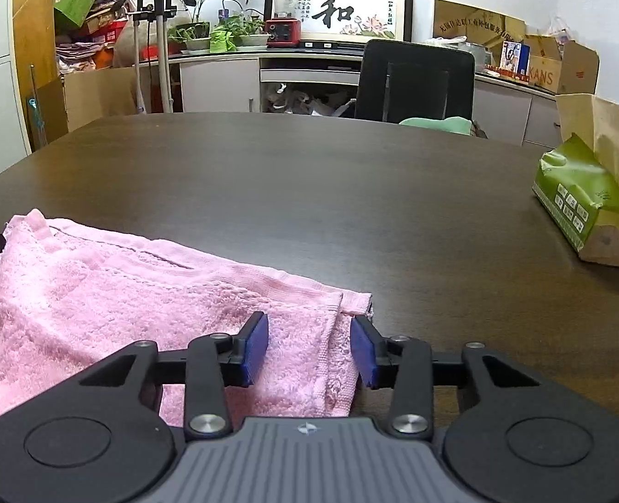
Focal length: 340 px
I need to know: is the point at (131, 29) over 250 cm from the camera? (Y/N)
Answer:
N
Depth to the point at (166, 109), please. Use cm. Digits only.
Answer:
129.7
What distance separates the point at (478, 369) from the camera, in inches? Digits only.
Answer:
2.9
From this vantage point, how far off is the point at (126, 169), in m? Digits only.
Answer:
0.353
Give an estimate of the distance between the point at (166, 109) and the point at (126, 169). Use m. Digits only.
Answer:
1.150
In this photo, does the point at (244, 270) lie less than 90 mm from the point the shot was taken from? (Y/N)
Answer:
N
